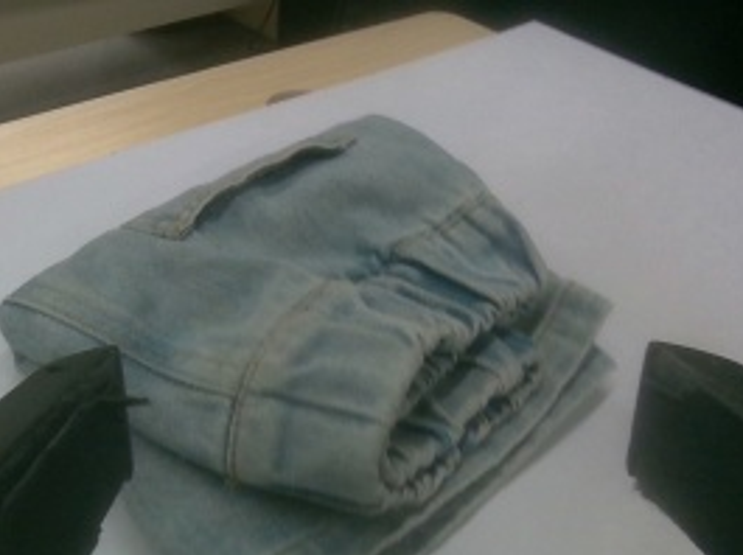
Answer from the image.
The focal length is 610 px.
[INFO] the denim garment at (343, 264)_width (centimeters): 15.5
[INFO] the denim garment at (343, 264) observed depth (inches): 8.8
